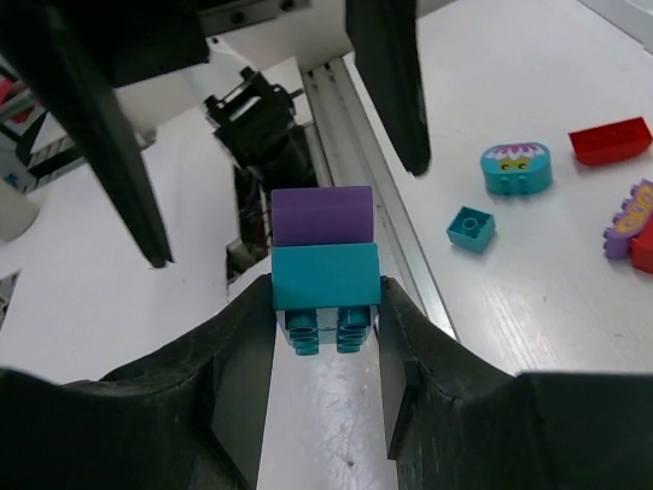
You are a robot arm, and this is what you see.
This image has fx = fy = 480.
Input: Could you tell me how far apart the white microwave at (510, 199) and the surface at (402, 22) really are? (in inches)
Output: There isn't a white microwave in this view.
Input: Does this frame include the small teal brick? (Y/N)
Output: Y
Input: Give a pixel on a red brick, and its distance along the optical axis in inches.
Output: (611, 140), 16.2 inches
